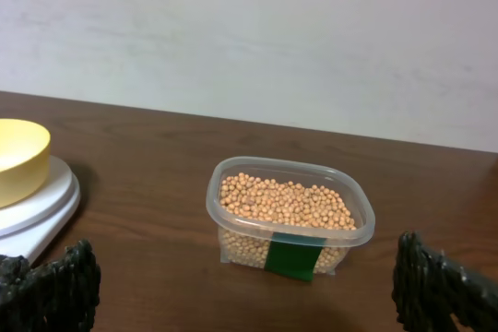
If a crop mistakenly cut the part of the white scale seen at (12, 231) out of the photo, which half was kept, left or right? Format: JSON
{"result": "right"}
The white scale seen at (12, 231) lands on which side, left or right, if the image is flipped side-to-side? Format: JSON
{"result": "right"}
